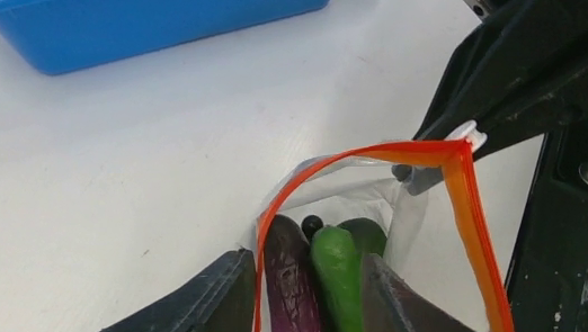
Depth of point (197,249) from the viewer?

0.427 meters

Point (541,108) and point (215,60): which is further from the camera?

point (215,60)

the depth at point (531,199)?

0.471 meters

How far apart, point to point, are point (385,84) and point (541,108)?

0.349 meters

